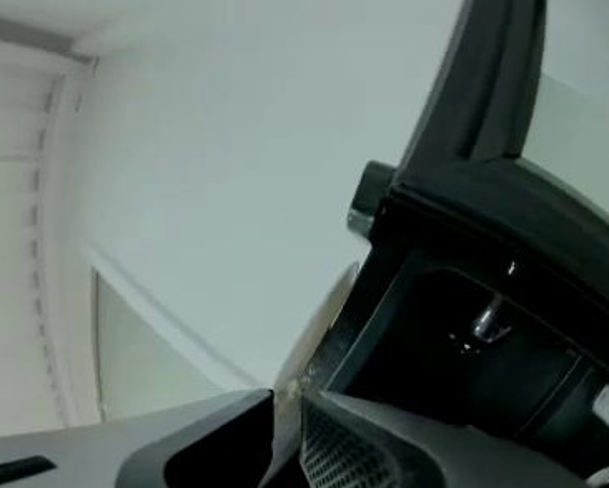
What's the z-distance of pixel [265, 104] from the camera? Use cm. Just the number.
54.8
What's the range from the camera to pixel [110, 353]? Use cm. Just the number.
130.4
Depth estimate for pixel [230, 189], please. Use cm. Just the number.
61.3
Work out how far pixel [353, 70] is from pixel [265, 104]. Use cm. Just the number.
21.0
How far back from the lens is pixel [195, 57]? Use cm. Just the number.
62.7
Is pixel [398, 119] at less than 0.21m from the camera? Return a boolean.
false
